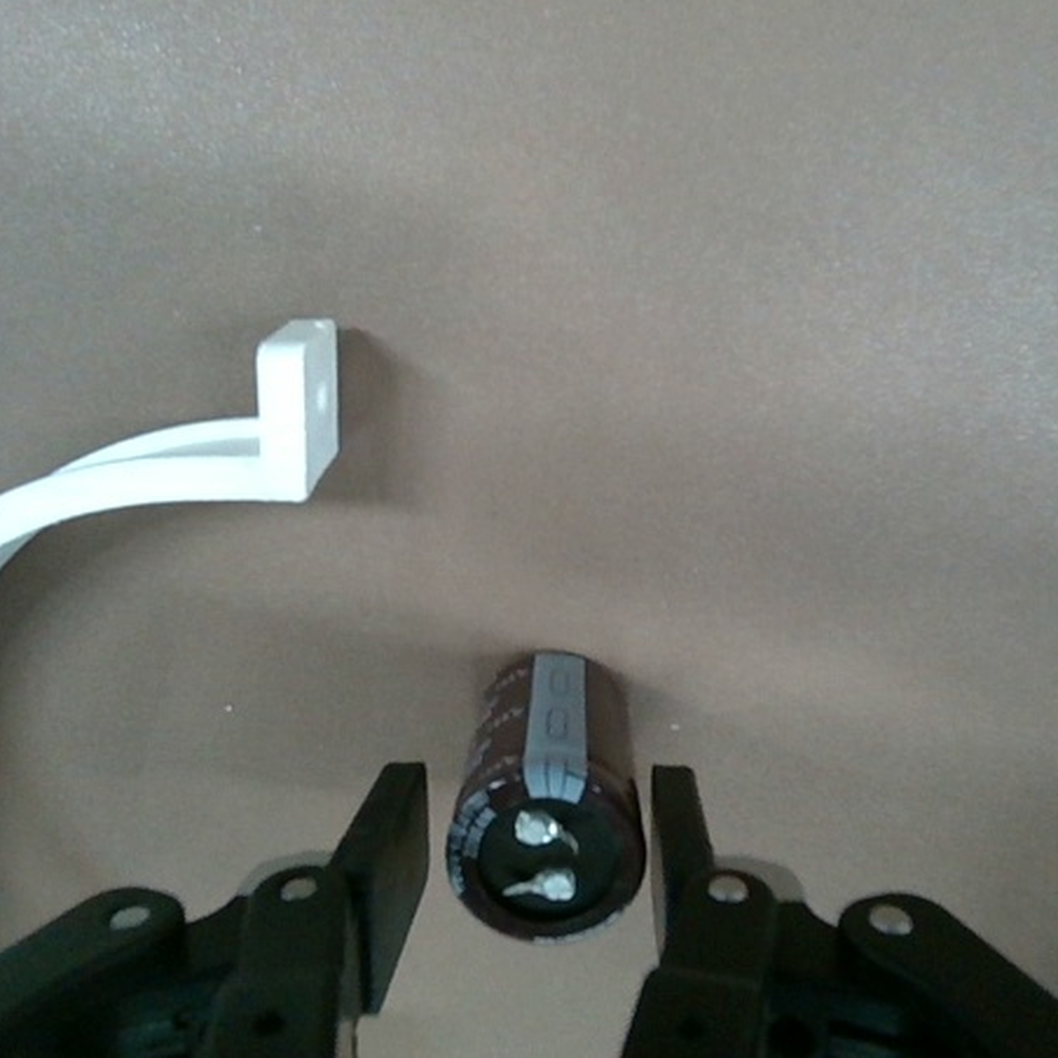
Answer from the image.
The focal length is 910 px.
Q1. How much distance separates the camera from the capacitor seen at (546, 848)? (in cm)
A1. It's roughly 12.8 cm from the lens.

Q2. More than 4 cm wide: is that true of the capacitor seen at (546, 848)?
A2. No.

